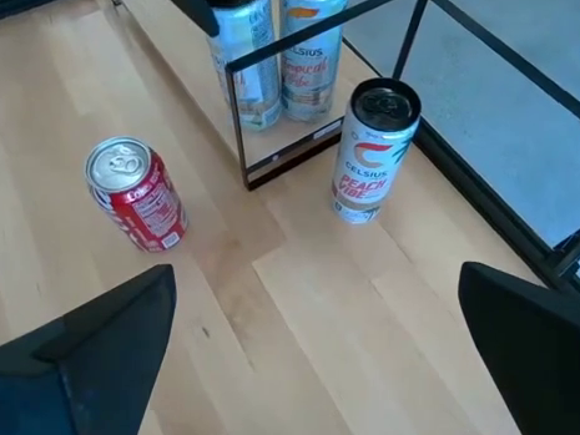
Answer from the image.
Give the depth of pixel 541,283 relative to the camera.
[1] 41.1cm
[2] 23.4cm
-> [1] 41.1cm
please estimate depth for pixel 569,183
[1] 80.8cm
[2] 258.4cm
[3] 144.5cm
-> [3] 144.5cm
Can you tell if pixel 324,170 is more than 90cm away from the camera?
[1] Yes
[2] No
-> [2] No
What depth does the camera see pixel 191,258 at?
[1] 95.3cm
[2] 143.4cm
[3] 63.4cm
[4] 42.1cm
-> [4] 42.1cm
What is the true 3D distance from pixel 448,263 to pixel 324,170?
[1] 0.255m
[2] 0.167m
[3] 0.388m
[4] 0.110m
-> [2] 0.167m
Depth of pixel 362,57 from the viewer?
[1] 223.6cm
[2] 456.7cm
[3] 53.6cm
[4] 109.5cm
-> [3] 53.6cm
